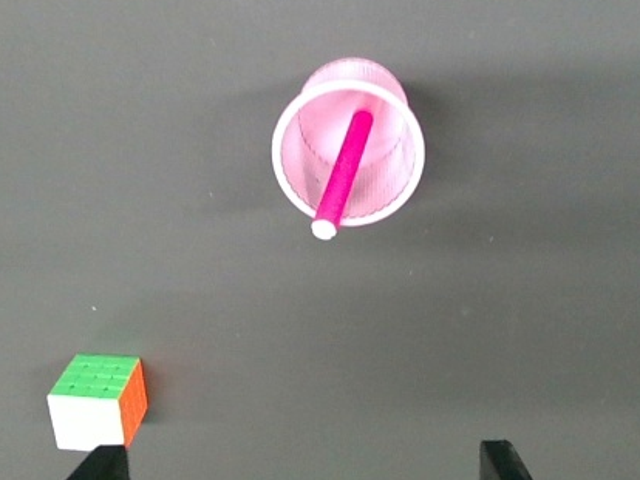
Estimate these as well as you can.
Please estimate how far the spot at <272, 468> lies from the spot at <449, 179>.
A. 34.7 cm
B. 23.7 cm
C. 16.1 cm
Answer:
A
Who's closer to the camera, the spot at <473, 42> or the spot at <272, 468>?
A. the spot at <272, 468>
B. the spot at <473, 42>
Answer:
B
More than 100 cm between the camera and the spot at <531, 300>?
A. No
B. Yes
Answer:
A
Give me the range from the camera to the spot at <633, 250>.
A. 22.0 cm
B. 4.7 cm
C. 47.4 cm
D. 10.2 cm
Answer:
C
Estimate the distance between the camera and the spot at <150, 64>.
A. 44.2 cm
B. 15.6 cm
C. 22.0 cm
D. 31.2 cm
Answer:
A
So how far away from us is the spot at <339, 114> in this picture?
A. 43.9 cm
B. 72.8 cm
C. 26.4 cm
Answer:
A
